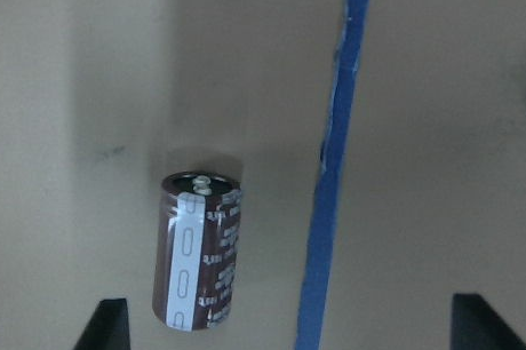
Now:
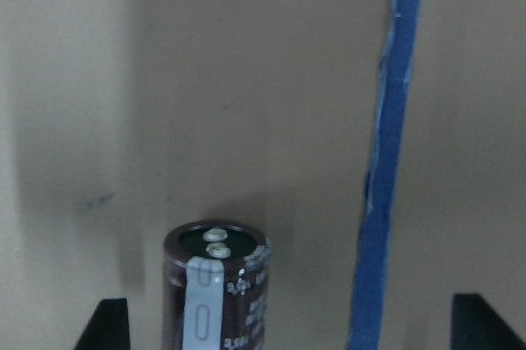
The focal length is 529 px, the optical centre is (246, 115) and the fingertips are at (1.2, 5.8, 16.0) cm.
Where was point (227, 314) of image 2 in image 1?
[206, 236]
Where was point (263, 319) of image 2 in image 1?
[235, 247]
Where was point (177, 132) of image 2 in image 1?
[177, 101]
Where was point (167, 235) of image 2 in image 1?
[164, 178]
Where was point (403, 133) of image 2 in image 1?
[351, 111]
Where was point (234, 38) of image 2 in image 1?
[223, 30]
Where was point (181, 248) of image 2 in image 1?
[174, 187]
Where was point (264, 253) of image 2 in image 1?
[237, 193]
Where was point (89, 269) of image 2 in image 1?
[103, 205]
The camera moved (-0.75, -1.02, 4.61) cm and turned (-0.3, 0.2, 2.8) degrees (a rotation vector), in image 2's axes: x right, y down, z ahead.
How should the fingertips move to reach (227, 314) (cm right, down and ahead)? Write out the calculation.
Match in image 1: (206, 236)
Lens distortion: small
Corrected for the turn = (206, 236) rotated by (0.3, -0.2, -2.8) degrees = (210, 235)
Disparity in y = 235 − 314 = -79 px
Pixels from centre = 235 − 115 = 120 px
Depth = (focal length × move down − pixels from centre × move ahead) / disparity = (529 × (-1.02) − 120 × 4.61) / (-79) = (-539.58 − 553.2) / (-79) = -1092.78 / (-79) = 13.8 cm
Right of the camera = (x − centre x) × depth / focal length = (227 − 246) × 13.8 / 529 = -0.5 cm
Down from the camera = (y − centre y) × depth / focal length = (314 − 115) × 13.8 / 529 = 5.2 cm
Offset = (right, down, depth) − fingertips = (-0.5, 5.2, 13.8) − (1.2, 5.8, 16.0) = (-1.7, -0.6, -2.2) cm
Between the fingers? yes
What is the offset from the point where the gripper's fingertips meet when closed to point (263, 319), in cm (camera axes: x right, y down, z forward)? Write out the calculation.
Match in image 1: (235, 247)
Lens distortion: small
Corrected for the turn = (235, 247) rotated by (0.3, -0.2, -2.8) degrees = (240, 244)
Disparity in y = 244 − 319 = -75 px
Pixels from centre = 244 − 115 = 129 px
Depth = (focal length × move down − pixels from centre × move ahead) / disparity = (529 × (-1.02) − 129 × 4.61) / (-75) = (-539.58 − 594.69) / (-75) = -1134.27 / (-75) = 15.1 cm
Right of the camera = (x − centre x) × depth / focal length = (263 − 246) × 15.1 / 529 = 0.5 cm
Down from the camera = (y − centre y) × depth / focal length = (319 − 115) × 15.1 / 529 = 5.8 cm
Offset = (right, down, depth) − fingertips = (0.5, 5.8, 15.1) − (1.2, 5.8, 16.0) = (-0.7, 0.0, -0.9) cm
Between the fingers? yes
